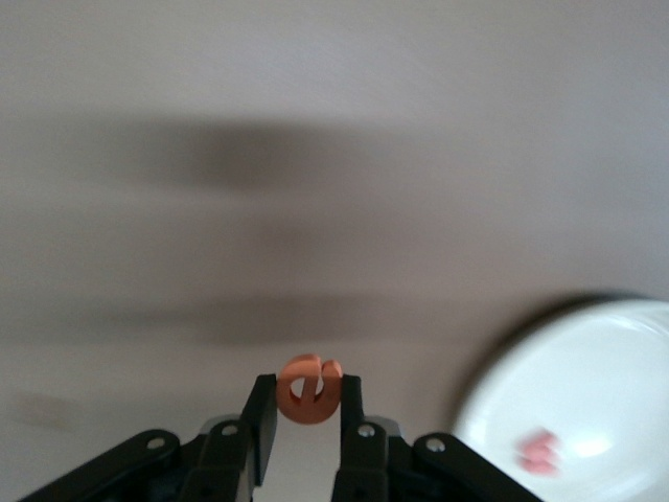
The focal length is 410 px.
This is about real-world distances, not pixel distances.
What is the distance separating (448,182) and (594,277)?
0.381ft

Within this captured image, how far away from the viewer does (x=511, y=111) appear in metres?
0.211

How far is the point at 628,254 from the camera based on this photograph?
24.7 centimetres

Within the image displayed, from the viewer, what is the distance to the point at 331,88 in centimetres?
19.7

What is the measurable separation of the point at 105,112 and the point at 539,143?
0.726 ft

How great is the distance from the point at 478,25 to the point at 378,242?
0.388ft

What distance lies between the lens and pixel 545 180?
8.87 inches

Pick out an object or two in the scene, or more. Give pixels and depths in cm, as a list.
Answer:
- beige plate (617, 366): 26.9 cm

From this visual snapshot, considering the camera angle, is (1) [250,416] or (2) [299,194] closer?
(1) [250,416]

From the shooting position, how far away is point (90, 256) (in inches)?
8.22

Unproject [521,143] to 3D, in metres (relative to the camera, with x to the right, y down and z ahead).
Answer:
(0.099, -0.059, 0.217)

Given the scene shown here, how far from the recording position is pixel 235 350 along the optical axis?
236 millimetres

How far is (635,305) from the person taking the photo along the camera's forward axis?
0.807ft

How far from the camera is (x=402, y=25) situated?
0.629 ft

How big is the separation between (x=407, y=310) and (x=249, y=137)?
13.1 cm

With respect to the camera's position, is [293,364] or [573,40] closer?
[293,364]

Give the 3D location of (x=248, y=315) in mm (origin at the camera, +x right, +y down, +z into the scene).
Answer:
(-51, 36, 230)

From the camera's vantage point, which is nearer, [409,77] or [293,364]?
[293,364]
